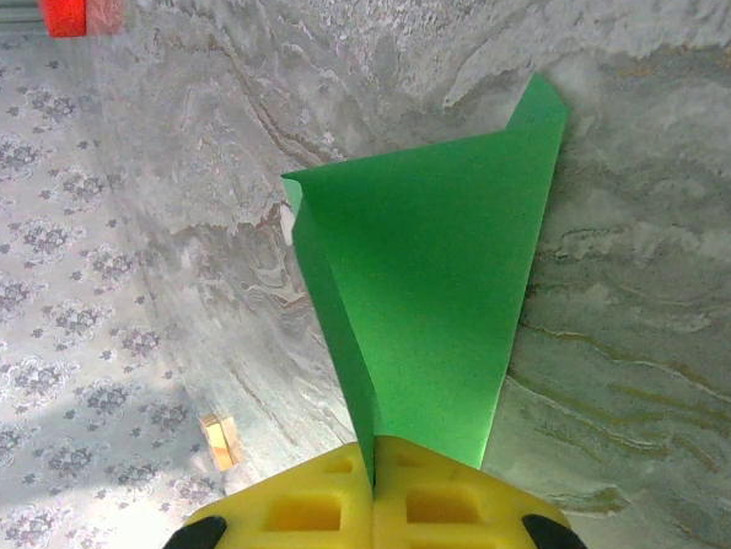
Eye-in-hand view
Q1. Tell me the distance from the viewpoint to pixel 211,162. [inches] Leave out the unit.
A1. 10.6

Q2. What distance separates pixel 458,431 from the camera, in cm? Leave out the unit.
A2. 13.4

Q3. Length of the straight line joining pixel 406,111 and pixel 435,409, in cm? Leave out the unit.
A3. 7.9

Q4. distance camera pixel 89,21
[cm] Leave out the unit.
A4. 42.2

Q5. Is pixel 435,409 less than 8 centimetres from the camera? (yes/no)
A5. no

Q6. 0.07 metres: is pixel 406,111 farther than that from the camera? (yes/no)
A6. yes

